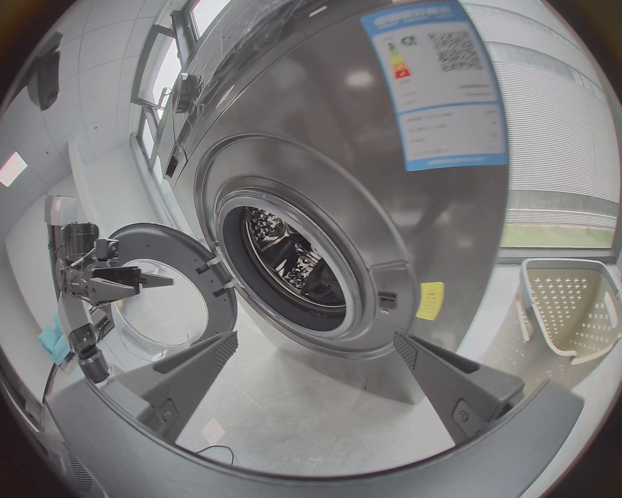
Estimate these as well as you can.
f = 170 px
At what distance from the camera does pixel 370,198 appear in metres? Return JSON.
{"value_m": 0.122}
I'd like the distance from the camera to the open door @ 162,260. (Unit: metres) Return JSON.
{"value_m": 0.316}
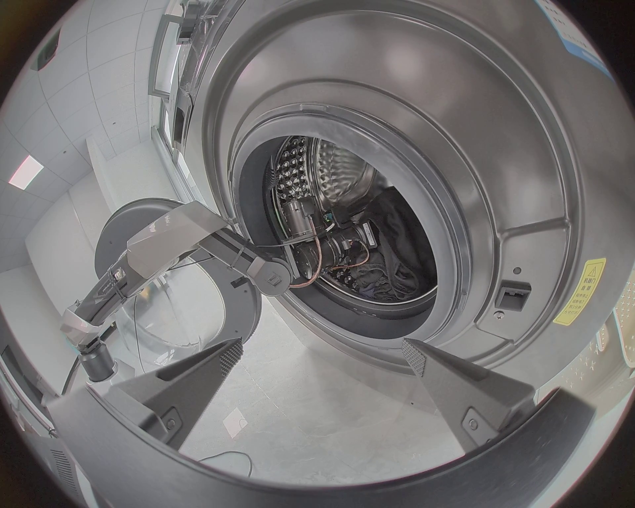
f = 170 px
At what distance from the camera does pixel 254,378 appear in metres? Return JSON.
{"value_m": 0.559}
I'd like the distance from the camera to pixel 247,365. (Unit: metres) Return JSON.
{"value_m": 0.620}
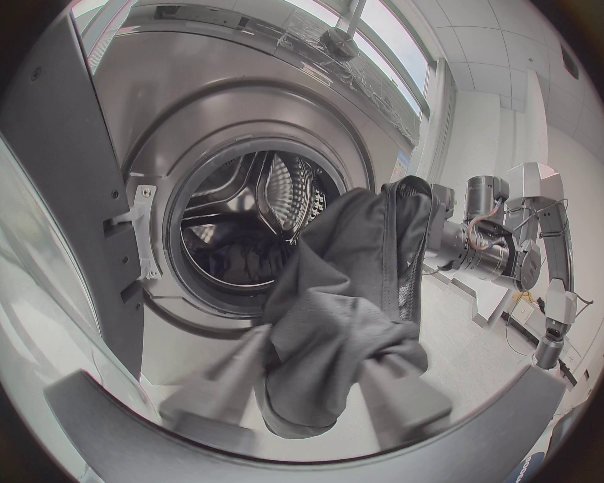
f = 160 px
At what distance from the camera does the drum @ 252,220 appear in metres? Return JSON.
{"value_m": 0.506}
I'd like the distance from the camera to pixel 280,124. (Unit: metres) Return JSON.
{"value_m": 0.183}
